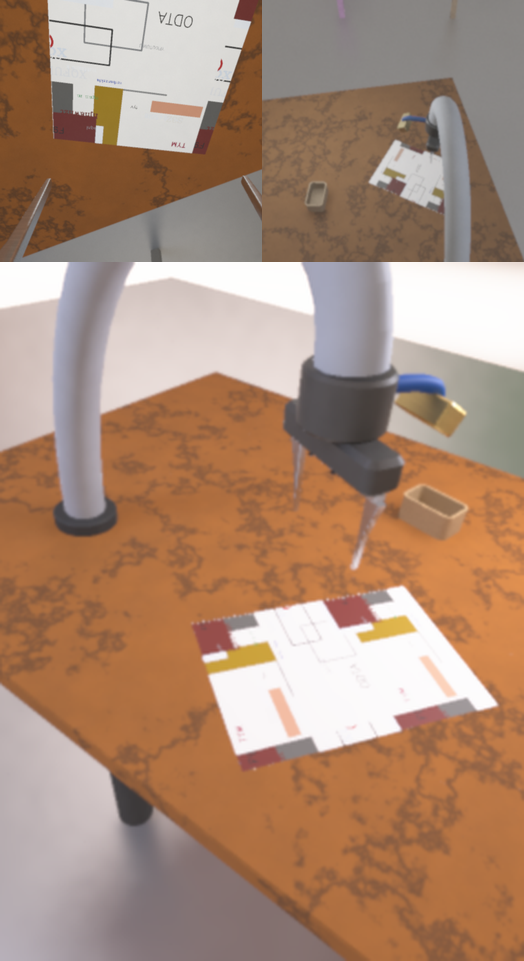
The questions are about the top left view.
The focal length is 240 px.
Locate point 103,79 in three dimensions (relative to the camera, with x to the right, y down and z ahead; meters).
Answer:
(-0.032, -0.060, 0.285)

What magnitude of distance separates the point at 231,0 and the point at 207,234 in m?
1.875

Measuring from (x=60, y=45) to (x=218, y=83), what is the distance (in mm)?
186

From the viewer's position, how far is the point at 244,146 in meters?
0.332

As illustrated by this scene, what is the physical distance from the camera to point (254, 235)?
181.7 centimetres

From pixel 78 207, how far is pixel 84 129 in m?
0.147

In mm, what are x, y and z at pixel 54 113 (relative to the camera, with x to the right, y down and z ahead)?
(-96, -22, 307)

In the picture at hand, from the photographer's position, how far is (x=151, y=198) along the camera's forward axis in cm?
38.3

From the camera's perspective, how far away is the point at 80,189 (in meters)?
0.374

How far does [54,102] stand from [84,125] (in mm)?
46

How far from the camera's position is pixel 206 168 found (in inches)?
13.86

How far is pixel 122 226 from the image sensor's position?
1.760 m

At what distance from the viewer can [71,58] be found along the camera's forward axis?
0.895 feet

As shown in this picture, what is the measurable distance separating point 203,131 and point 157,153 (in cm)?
7.0

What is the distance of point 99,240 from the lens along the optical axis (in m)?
1.842

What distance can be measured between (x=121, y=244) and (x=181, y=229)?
0.476m

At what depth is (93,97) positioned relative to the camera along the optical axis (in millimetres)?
296

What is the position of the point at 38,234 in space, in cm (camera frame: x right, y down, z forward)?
(-16.2, 18.2, 42.8)
